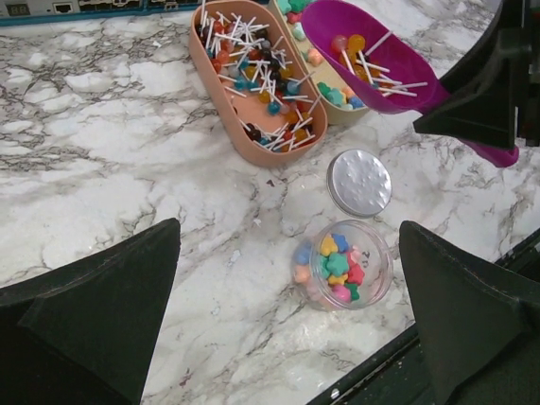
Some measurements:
### From this photo, how wide is the silver lid at 357,177?
A. 125mm
B. 83mm
B.

### closer to camera: the scoop at 326,19 or the silver lid at 357,177?
A. the silver lid
B. the scoop
B.

